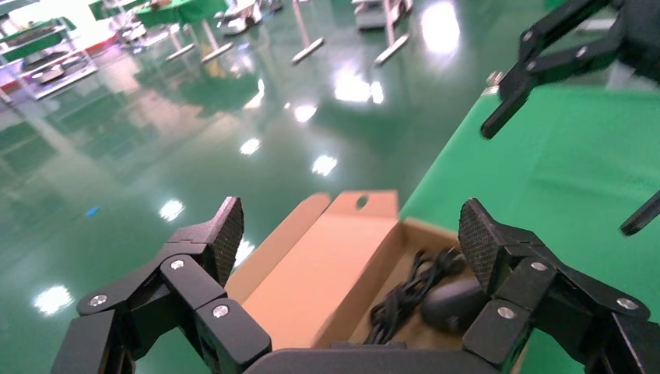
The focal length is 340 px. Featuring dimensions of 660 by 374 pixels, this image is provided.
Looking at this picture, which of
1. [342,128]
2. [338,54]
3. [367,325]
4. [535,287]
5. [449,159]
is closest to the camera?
[535,287]

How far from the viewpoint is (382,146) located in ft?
6.361

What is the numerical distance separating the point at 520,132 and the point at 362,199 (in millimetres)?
346

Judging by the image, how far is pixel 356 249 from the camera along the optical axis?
505 mm

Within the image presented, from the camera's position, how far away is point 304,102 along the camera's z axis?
2.575 m

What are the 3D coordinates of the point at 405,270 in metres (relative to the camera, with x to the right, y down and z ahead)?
(0.110, 0.116, 0.495)

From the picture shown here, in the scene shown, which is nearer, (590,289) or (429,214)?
(590,289)

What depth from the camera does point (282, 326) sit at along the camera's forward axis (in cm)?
46.6

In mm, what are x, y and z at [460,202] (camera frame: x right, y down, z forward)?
(217, 20, 566)

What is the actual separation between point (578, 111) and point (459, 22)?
2.780m

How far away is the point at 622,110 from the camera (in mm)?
626

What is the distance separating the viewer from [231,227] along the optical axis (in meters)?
0.145

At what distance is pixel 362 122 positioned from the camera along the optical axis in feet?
7.149

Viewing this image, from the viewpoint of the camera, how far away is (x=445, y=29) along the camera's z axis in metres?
2.964

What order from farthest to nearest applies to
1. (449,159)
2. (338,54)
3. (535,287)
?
(338,54) → (449,159) → (535,287)

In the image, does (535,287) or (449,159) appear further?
(449,159)

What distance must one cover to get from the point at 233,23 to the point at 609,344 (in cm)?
532.2

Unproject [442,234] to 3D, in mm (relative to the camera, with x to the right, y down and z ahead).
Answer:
(153, 60, 464)

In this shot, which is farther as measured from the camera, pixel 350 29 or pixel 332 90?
pixel 350 29

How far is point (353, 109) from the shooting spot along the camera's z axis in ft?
7.636

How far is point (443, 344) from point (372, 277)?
121 millimetres

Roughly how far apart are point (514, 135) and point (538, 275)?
0.642 m

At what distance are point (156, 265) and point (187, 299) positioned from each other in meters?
0.025
